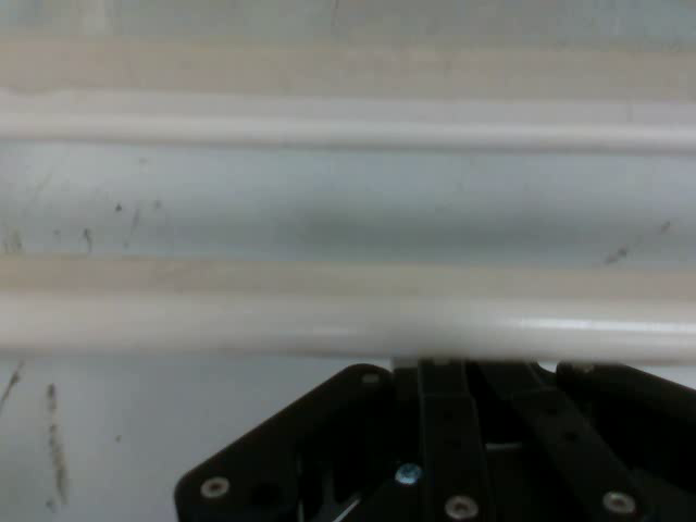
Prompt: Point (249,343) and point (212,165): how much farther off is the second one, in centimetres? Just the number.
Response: 14.4

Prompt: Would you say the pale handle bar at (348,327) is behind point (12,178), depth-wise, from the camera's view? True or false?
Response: False

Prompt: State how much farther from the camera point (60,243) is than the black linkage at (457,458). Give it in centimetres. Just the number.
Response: 16.3

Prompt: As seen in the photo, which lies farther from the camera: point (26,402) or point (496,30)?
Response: point (496,30)

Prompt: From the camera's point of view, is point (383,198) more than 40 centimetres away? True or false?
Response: False

